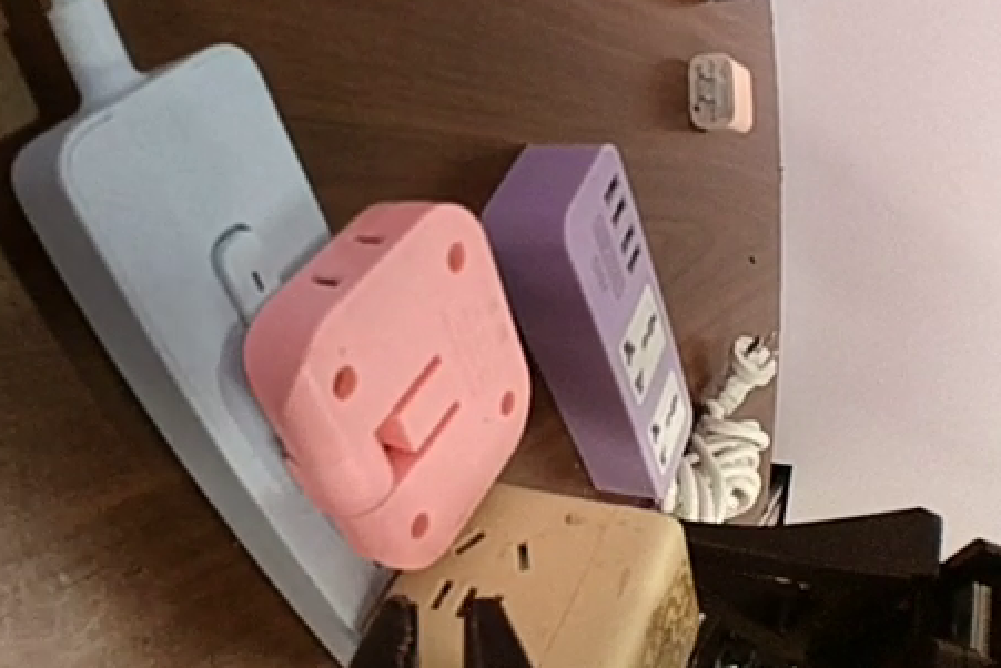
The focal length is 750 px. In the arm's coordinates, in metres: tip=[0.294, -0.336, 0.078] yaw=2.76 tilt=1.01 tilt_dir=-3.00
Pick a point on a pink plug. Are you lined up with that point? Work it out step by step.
Pink plug: pixel (387, 369)
Spot straight below the gripper: (141, 501)
Gap right in the picture: about 0.023 m
Gap up in the picture: about 0.031 m
Picture right, in the arm's axes = (cos(yaw), sin(yaw)) = (cos(2.76), sin(2.76)) = (-0.928, 0.372)
Picture up, in the arm's axes = (-sin(yaw), cos(yaw)) = (-0.372, -0.928)
Move = gap right * picture right + gap up * picture up = 0.023 * (-0.928, 0.372) + 0.031 * (-0.372, -0.928) = (-0.033, -0.020) m
New position = tip + move = (0.294, -0.336) + (-0.033, -0.020) = (0.261, -0.356) m
Length of the move = sqrt((-0.033)^2 + (-0.020)^2) = 0.039 m
Lined up (within 0.02 m)? 0.039 >= 0.02, so no
